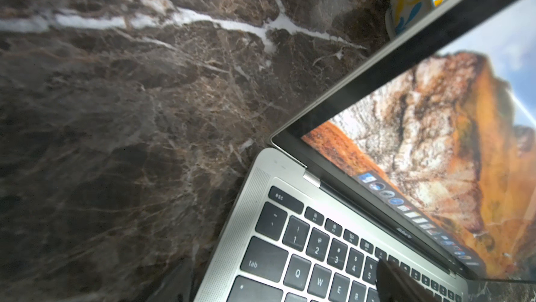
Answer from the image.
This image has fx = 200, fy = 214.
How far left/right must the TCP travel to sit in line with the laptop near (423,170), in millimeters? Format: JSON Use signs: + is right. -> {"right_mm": 79}
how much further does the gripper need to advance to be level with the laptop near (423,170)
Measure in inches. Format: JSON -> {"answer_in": 1.4}
